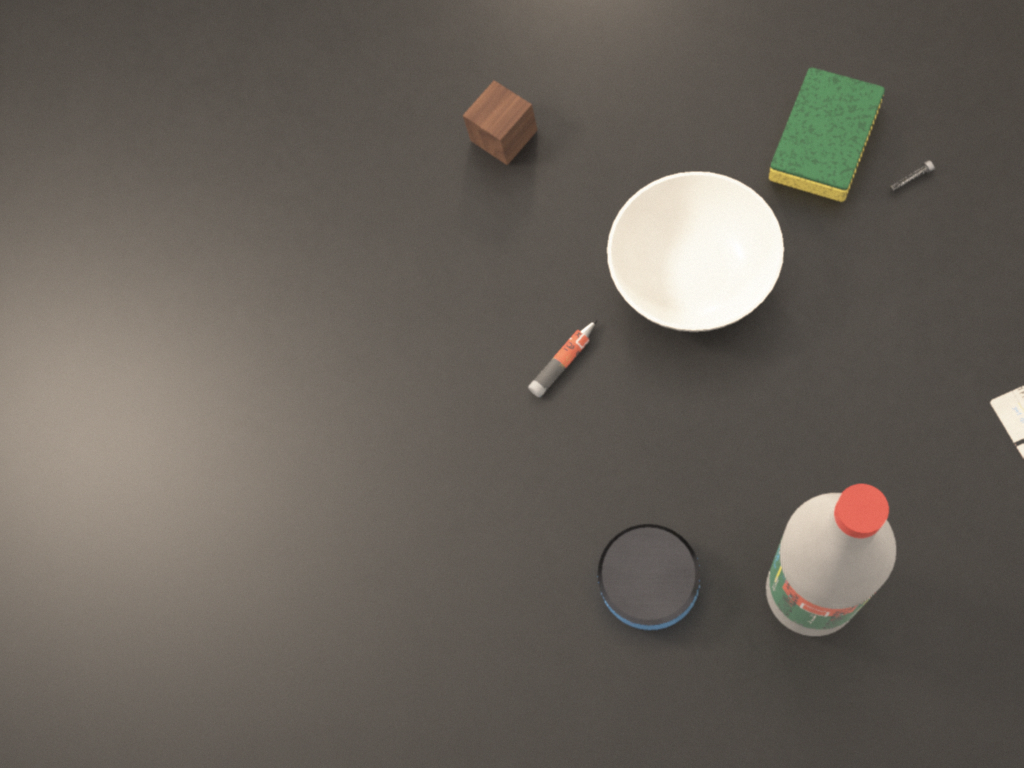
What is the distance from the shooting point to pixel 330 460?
109.9 cm

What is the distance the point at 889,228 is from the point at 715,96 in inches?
8.45

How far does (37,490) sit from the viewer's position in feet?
3.702

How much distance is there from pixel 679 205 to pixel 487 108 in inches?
8.15

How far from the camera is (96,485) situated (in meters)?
1.122

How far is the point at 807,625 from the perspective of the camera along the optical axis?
3.095 ft

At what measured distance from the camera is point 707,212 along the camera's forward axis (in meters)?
1.111

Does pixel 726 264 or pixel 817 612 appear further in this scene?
pixel 726 264

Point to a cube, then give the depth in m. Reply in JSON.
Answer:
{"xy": [500, 122], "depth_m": 1.137}

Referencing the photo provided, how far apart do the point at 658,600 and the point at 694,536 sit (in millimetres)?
77

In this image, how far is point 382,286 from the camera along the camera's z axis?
1150 mm

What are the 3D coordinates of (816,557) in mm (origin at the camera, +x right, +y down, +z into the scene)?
(203, 116, 797)

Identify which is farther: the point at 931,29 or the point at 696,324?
the point at 931,29

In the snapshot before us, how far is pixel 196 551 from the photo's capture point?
42.80 inches

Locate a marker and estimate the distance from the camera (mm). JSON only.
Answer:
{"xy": [561, 360], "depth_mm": 1085}

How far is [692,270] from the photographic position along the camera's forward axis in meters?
1.108

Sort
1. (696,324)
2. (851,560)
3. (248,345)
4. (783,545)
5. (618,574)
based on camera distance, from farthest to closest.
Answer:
(248,345) → (696,324) → (618,574) → (783,545) → (851,560)

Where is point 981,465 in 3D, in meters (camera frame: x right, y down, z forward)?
(0.400, 0.070, 1.018)

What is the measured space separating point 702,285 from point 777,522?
0.753ft
